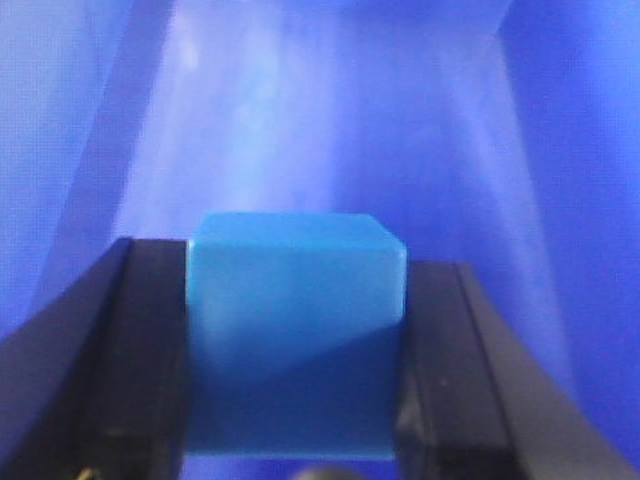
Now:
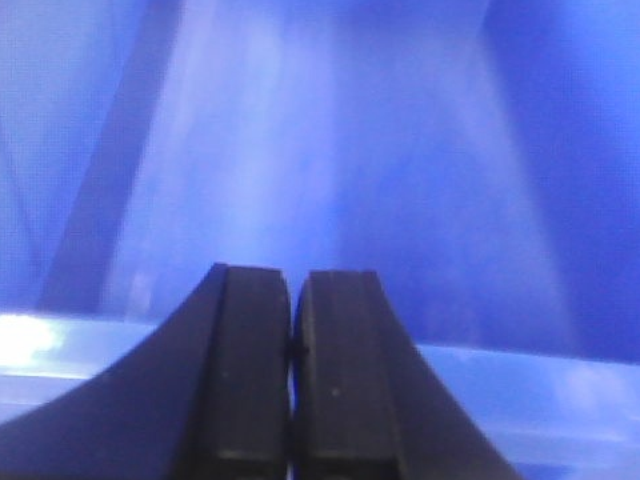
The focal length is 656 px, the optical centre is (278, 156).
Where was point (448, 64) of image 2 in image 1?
[464, 70]
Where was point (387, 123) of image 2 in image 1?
[396, 145]
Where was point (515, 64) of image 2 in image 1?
[538, 79]
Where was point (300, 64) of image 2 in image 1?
[303, 73]
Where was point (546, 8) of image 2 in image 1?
[576, 26]
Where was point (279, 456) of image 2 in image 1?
on the gripper
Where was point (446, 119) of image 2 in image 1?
[460, 139]
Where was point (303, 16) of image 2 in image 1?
[307, 13]
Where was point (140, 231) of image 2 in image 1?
hidden
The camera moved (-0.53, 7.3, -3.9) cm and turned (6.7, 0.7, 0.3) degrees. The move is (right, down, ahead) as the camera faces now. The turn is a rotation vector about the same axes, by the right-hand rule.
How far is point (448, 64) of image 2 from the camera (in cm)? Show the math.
Match in image 1: (464, 70)
Lens distortion: small
Corrected for the turn = (464, 70) rotated by (-6.7, -0.7, -0.3) degrees = (454, 146)
Disparity in y = 146 - 64 = 82 px
Pixels from centre = 146 - 156 = -10 px
Depth = (focal length · move down - pixels from centre · move ahead) / disparity = (656 · 7.3 - (-10) · (-3.9)) / 82 = (4788.8 - 39) / 82 = 4749.8 / 82 = 57.9 cm
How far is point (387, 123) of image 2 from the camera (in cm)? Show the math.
Match in image 1: (396, 145)
Lens distortion: small
Corrected for the turn = (396, 145) rotated by (-6.7, -0.7, -0.3) degrees = (388, 221)
Disparity in y = 221 - 123 = 98 px
Pixels from centre = 221 - 156 = 65 px
Depth = (focal length · move down - pixels from centre · move ahead) / disparity = (656 · 7.3 - 65 · (-3.9)) / 98 = (4788.8 - (-253.5)) / 98 = 5042.3 / 98 = 51.5 cm
